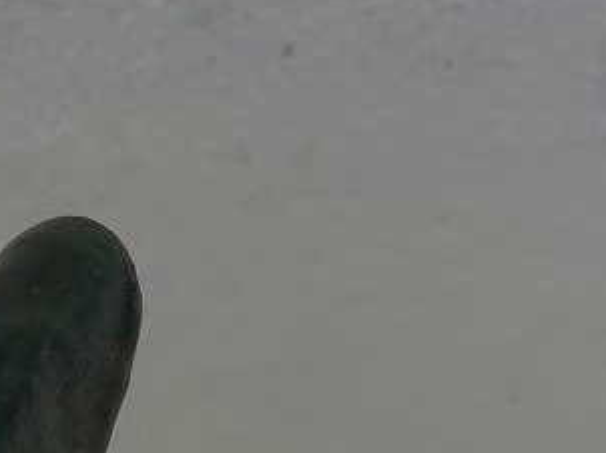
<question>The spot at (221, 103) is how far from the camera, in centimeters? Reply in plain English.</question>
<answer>The spot at (221, 103) is at a depth of 20.2 cm.</answer>
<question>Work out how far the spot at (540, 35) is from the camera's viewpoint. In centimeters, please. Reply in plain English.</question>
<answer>The estimated depth of the spot at (540, 35) from the camera is 21.2 cm.</answer>
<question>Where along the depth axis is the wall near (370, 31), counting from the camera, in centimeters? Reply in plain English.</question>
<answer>From the lens, the wall near (370, 31) is about 20.0 cm away.</answer>
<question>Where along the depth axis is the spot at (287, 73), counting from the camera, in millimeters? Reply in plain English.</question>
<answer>Along the camera's viewing axis, the spot at (287, 73) is 202 mm out.</answer>
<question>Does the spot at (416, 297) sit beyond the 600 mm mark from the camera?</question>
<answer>No.</answer>
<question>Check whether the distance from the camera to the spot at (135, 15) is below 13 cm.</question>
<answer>No.</answer>
